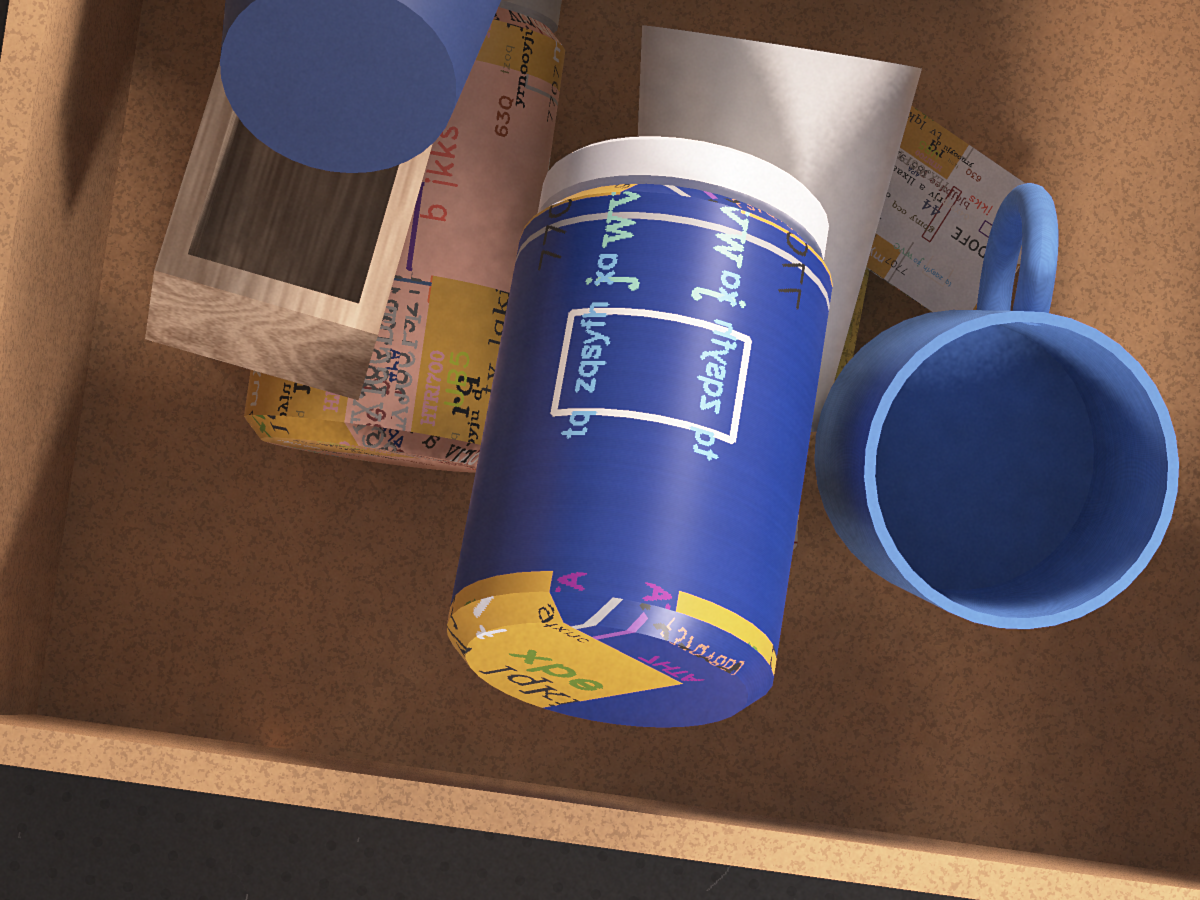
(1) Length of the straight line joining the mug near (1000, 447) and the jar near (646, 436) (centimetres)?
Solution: 17.4 cm
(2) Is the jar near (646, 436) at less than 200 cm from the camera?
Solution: yes
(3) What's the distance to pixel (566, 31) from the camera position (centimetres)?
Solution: 115.4 cm
